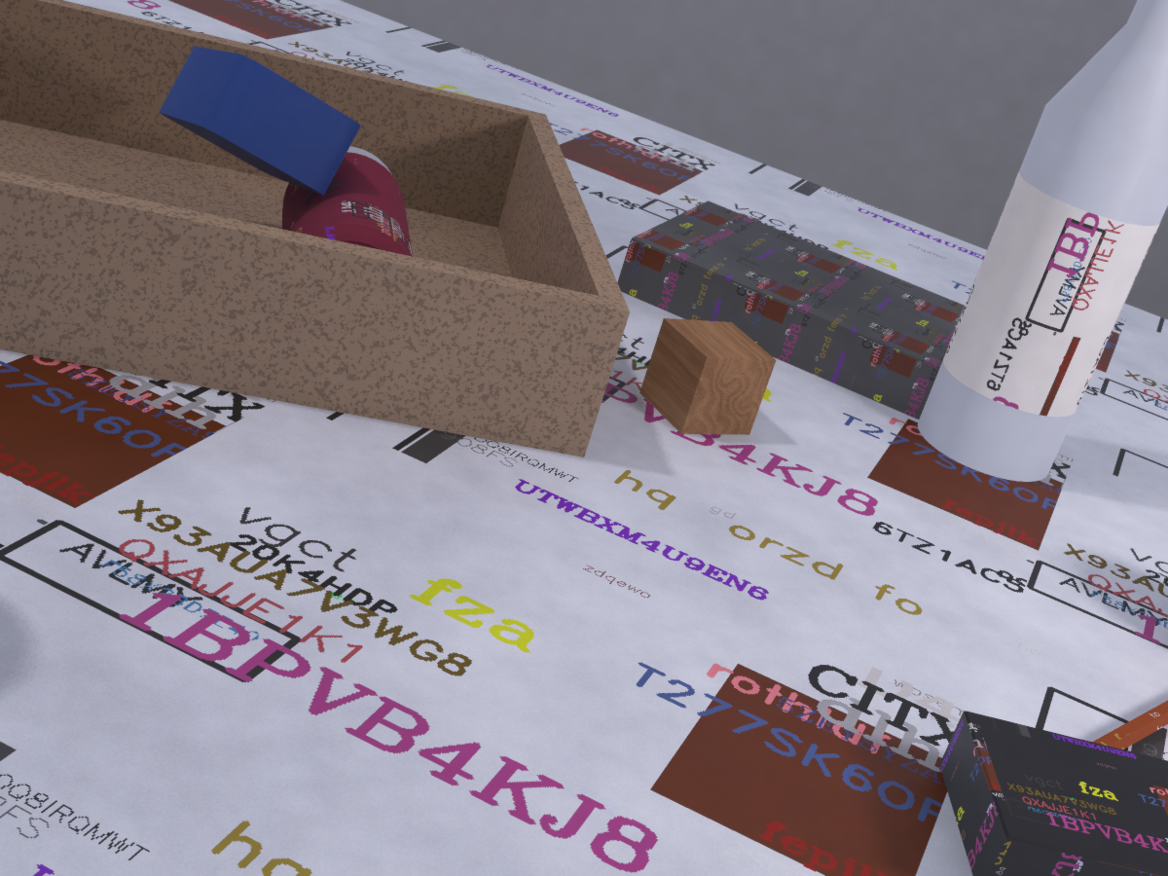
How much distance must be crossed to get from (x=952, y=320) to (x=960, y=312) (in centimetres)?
2.1

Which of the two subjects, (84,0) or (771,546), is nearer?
(771,546)

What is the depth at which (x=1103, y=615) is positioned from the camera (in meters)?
0.803

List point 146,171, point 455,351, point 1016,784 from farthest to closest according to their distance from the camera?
1. point 146,171
2. point 455,351
3. point 1016,784

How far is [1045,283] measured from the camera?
87.6cm

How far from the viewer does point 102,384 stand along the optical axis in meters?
0.730

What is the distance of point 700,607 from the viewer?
0.702 m

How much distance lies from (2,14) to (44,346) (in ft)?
0.987

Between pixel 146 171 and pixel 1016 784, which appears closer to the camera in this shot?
pixel 1016 784

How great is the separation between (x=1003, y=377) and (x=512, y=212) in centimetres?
30.1

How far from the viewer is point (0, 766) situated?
502 mm

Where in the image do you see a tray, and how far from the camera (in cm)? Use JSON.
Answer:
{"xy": [260, 118], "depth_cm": 80.1}

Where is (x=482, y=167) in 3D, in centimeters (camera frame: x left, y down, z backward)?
(6.1, -16.1, -102.7)

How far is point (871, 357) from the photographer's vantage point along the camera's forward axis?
3.162 ft

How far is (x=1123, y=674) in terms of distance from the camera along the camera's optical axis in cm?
75.5

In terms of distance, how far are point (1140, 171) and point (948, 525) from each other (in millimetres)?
198

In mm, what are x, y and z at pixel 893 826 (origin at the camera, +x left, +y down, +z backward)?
(-108, 136, -601)

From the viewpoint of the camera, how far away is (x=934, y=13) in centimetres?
369.3
